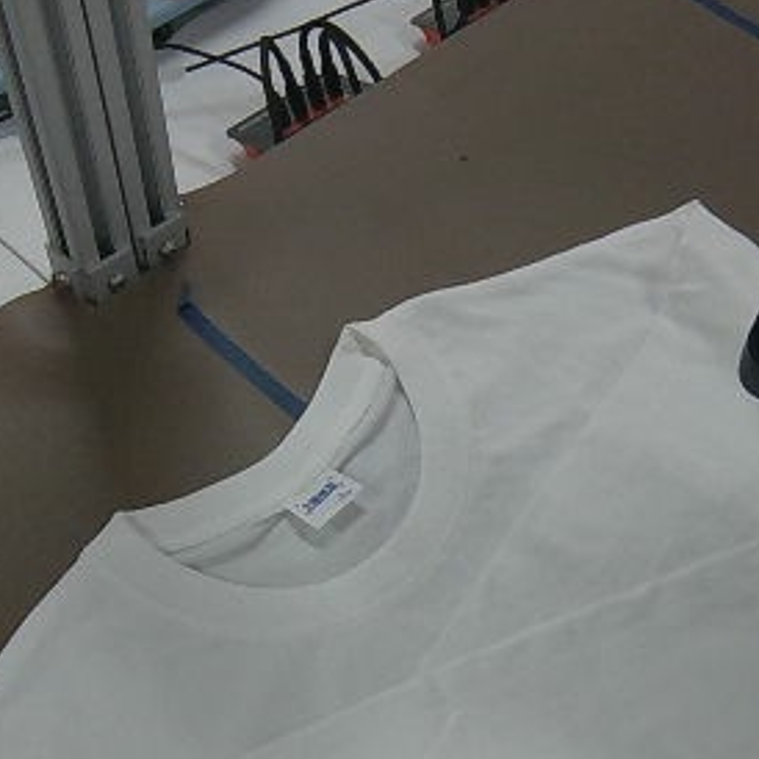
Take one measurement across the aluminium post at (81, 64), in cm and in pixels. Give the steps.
Real size ≈ 6.3 cm
Endpoints: (8, 78), (152, 52)
Size in pixels = √((152 - 8)² + (78 - 52)²) = 146 px
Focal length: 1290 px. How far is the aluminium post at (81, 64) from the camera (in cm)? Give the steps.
Distance = focal length · real size / size in pixels = 1290 · 6.3 / 146 = 55.7 cm
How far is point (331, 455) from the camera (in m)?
0.602
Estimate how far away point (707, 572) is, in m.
0.570
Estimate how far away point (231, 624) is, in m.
0.550
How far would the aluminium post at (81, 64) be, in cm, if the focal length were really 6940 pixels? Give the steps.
Distance = focal length · real size / size in pixels = 6940 · 6.3 / 146 = 299.5 cm
